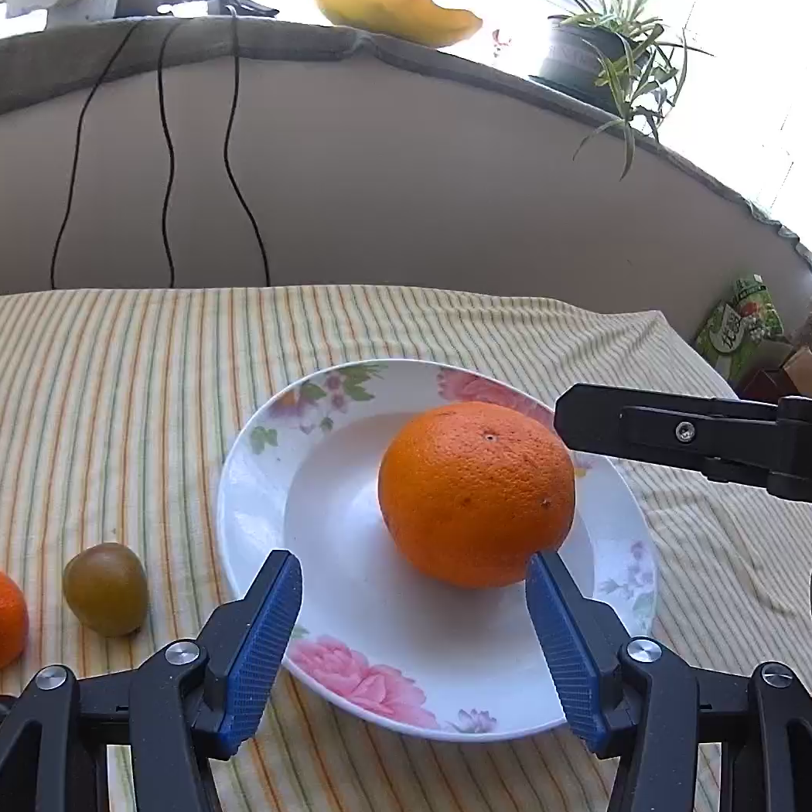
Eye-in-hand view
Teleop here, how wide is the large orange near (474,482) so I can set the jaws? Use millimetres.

69 mm

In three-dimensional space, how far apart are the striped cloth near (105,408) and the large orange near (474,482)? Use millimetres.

183 mm

